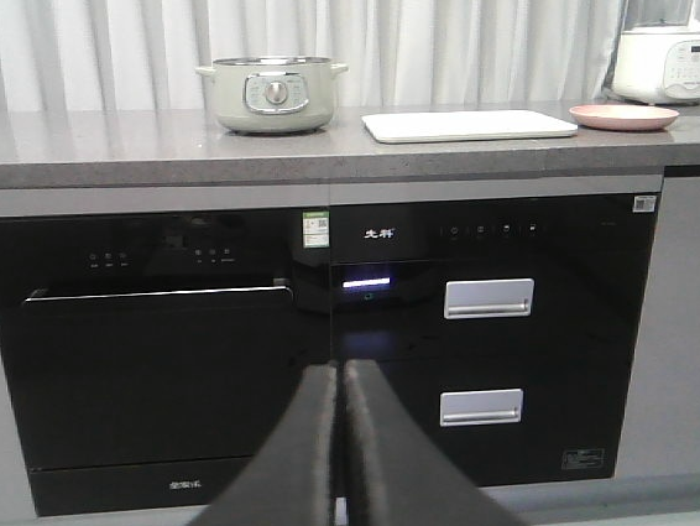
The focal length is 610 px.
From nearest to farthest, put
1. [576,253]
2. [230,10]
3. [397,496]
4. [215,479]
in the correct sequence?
1. [397,496]
2. [576,253]
3. [215,479]
4. [230,10]

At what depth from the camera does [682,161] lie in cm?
106.2

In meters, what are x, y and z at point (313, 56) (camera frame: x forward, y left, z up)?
(1.548, 0.094, 0.527)

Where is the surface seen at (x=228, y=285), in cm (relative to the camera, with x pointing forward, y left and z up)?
(107.3, 21.5, -3.9)

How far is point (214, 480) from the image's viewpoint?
1227mm

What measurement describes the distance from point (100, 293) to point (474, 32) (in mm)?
1095

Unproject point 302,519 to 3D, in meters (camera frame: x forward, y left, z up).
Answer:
(0.068, 0.005, -0.028)

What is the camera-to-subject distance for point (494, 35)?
62.27 inches

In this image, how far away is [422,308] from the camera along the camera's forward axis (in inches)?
44.52

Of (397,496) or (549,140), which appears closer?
(397,496)

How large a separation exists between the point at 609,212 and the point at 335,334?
533mm

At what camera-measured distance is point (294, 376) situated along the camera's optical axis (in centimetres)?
115.0

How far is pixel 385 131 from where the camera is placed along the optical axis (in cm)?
113.6

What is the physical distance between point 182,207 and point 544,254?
2.111 ft

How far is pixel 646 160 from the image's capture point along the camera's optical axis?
1055 millimetres

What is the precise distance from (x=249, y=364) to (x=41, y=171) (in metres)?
0.479

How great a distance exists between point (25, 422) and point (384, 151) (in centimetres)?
82.3

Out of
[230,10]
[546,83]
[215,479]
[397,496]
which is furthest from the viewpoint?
[546,83]

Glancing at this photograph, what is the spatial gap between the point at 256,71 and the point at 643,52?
3.090 ft

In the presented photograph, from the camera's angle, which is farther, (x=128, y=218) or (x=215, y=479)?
(x=215, y=479)

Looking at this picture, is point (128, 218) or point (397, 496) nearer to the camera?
point (397, 496)

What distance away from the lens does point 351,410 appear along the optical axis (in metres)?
0.099

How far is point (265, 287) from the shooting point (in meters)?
1.062
